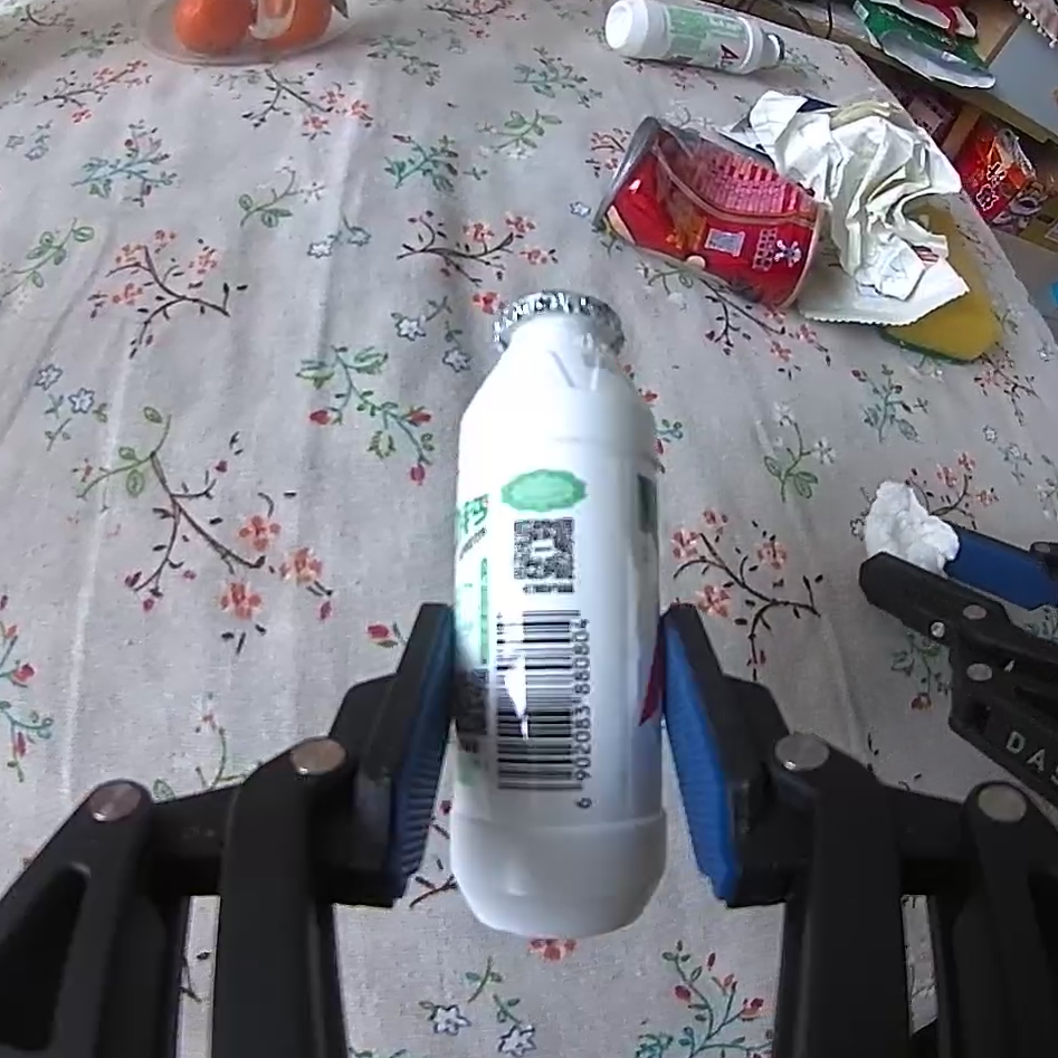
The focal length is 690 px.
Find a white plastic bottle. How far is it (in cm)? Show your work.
Location: (554, 602)
Edge pixels: (454, 616), (658, 616)
Span in the image = 658 - 454 = 204 px
Actual span ≈ 3.3 cm
Depth = focal length * actual span / span in the image = 690 * 3.3 / 204 = 11.2 cm
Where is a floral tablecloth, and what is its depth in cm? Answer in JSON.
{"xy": [135, 379], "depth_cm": 18.2}
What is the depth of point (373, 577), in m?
0.176
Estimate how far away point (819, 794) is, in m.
0.070
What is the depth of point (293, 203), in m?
0.229
